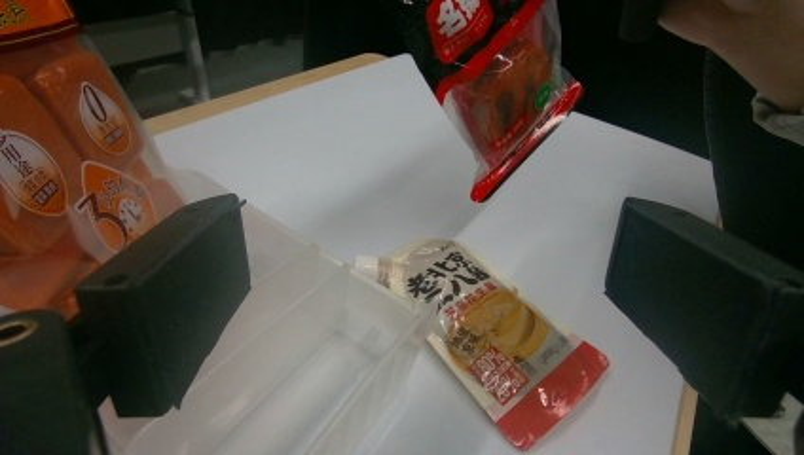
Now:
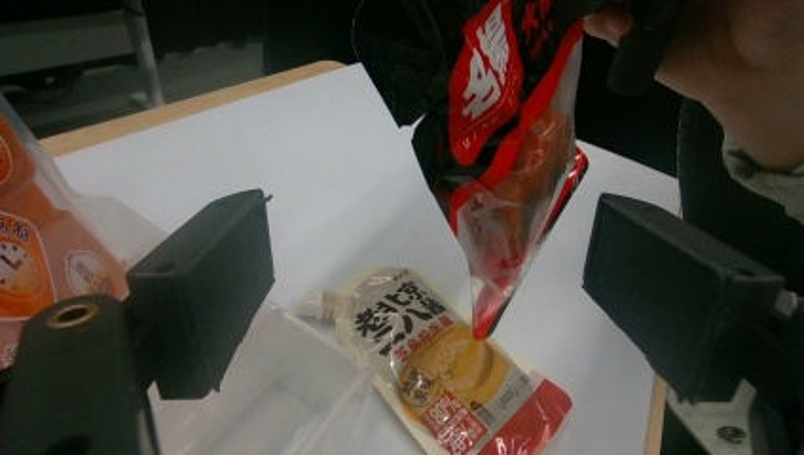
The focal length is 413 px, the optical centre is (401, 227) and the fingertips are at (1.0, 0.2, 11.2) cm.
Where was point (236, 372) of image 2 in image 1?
[300, 326]
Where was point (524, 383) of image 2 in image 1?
[563, 343]
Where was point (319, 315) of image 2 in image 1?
[375, 277]
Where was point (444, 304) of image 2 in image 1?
[488, 272]
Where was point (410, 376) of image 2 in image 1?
[458, 332]
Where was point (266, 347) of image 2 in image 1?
[330, 302]
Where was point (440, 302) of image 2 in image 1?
[485, 270]
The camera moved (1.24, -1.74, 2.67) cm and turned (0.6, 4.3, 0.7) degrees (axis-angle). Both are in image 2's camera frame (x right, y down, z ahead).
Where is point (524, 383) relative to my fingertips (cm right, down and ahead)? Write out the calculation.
Match in image 1: (563, 343)
Lens distortion: small
Corrected for the turn = (563, 343) rotated by (-0.6, -4.3, -0.7) degrees = (530, 343)
Parallax in y = 343 - 383 = -40 px
Pixels from centre = 343 - 227 = 116 px
Depth = (focal length * move down - pixels from centre * move ahead) / parallax = (413 * (-1.74) - 116 * 2.67) / (-40) = (-718.62 - 309.72) / (-40) = -1028.34 / (-40) = 25.7 cm
Right of the camera = (x - centre x) * depth / focal length = (524 - 401) * 25.7 / 413 = 7.7 cm
Down from the camera = (y - centre y) * depth / focal length = (383 - 227) * 25.7 / 413 = 9.7 cm
From the fingertips = (right, down, depth) - fingertips = (7.7, 9.7, 25.7) - (1.0, 0.2, 11.2) = (6.7, 9.5, 14.5) cm
Between the fingers? no
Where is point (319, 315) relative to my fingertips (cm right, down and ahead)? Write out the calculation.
Match in image 1: (375, 277)
Lens distortion: small
Corrected for the turn = (375, 277) rotated by (-0.6, -4.3, -0.7) degrees = (344, 282)
Parallax in y = 282 - 315 = -33 px
Pixels from centre = 282 - 227 = 55 px
Depth = (focal length * move down - pixels from centre * move ahead) / parallax = (413 * (-1.74) - 55 * 2.67) / (-33) = (-718.62 - 146.85) / (-33) = -865.47 / (-33) = 26.2 cm
Right of the camera = (x - centre x) * depth / focal length = (319 - 401) * 26.2 / 413 = -5.2 cm
Down from the camera = (y - centre y) * depth / focal length = (315 - 227) * 26.2 / 413 = 5.6 cm
From the fingertips = (right, down, depth) - fingertips = (-5.2, 5.6, 26.2) - (1.0, 0.2, 11.2) = (-6.2, 5.4, 15.0) cm
Between the fingers? no
